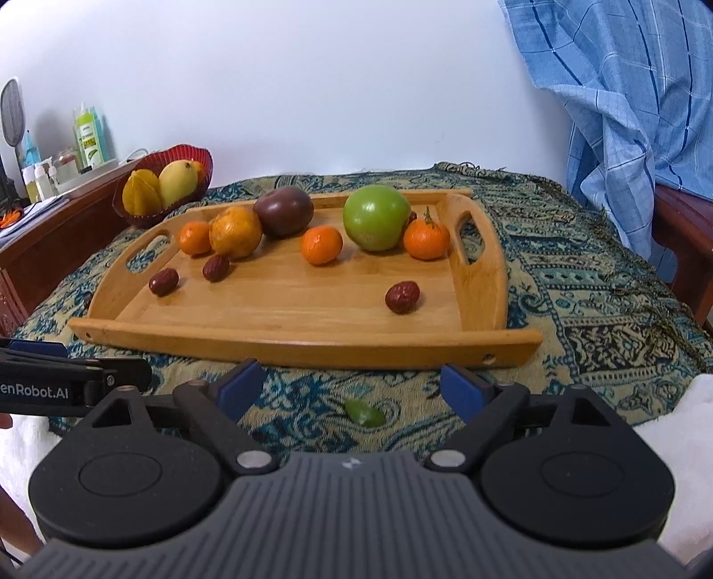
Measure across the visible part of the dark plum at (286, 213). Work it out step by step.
Actual size ~ 5.2 cm
Edges: (275, 189), (296, 234)
Size in the image = sqrt((296 - 275)**2 + (234 - 189)**2) = 50 px
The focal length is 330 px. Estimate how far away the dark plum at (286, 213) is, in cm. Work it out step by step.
Distance from the camera = focal length * actual size / size in the image = 330 * 5.2 / 50 = 34.3 cm
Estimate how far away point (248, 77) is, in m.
0.610
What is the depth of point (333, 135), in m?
0.668
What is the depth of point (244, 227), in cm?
28.9
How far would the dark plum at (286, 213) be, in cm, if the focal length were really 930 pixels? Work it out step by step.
Distance from the camera = focal length * actual size / size in the image = 930 * 5.2 / 50 = 96.7 cm
